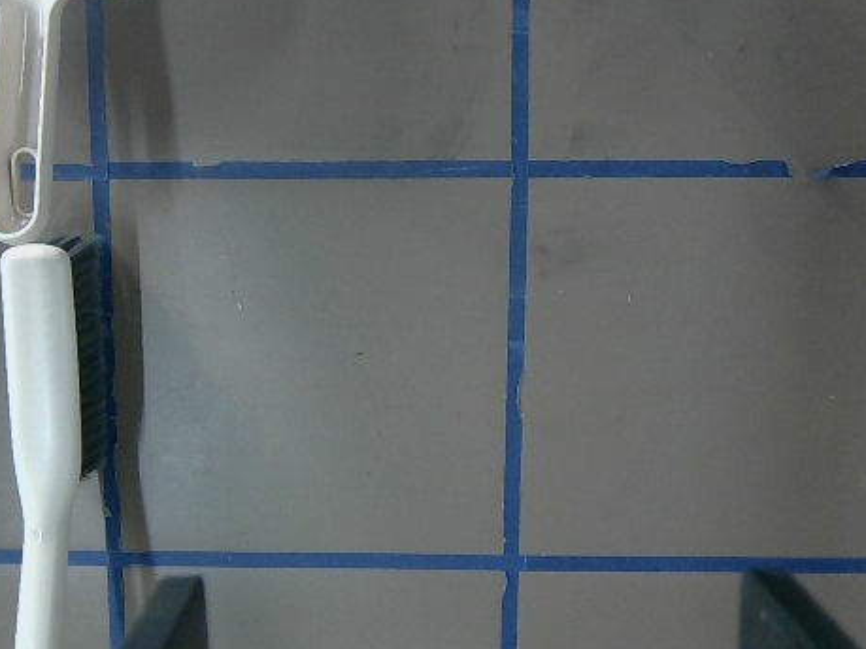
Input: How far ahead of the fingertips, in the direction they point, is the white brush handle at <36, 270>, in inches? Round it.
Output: 12 in
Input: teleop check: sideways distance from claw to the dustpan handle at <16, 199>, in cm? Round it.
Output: left 22 cm
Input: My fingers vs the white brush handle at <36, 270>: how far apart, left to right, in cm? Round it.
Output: left 21 cm
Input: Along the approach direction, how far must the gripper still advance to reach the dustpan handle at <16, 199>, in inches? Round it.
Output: 13 in
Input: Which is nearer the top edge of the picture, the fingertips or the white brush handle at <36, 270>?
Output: the white brush handle at <36, 270>
